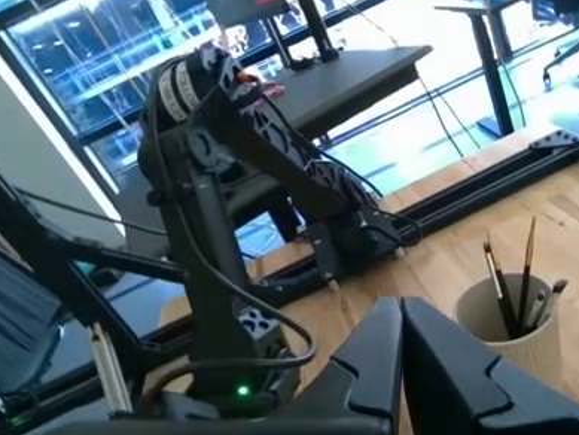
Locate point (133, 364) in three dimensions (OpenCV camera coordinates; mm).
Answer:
(-220, 210, 719)

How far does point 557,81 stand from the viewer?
299.8 centimetres

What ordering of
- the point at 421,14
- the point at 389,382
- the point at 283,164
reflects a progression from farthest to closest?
the point at 421,14
the point at 283,164
the point at 389,382

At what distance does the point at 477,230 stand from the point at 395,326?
0.615 m

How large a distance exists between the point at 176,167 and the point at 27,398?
59.5 cm

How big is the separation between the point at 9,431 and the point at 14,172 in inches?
120.93

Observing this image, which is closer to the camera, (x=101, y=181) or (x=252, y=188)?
(x=252, y=188)

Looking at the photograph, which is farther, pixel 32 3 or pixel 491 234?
pixel 32 3

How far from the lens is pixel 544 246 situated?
1.814 ft

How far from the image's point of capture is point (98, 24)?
133.38 inches

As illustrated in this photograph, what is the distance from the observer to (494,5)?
209.6 cm

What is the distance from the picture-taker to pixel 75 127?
3628 millimetres

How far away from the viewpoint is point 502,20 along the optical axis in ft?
10.334

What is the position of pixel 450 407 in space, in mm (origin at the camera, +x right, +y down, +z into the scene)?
(23, 27, 64)

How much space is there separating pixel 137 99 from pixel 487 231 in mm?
3343

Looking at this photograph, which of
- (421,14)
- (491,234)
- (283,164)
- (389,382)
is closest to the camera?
(389,382)

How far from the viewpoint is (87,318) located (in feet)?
2.253

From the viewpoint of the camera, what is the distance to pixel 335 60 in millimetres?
1387

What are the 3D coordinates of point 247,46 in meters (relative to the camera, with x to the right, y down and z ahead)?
(-0.261, -1.128, 3.281)

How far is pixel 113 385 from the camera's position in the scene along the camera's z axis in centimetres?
66.4

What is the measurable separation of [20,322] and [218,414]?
303.3 cm

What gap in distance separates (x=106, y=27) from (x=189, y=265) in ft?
11.316

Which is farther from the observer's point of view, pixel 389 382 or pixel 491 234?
pixel 491 234
